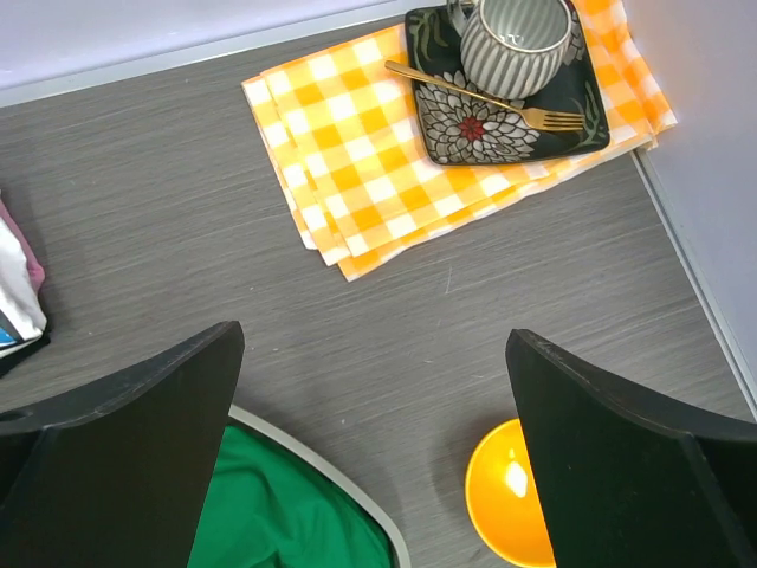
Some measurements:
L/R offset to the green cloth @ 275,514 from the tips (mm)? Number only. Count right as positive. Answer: -78
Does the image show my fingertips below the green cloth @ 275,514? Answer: no
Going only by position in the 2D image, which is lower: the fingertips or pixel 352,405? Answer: pixel 352,405
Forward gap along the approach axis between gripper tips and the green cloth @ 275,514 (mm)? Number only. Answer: 8
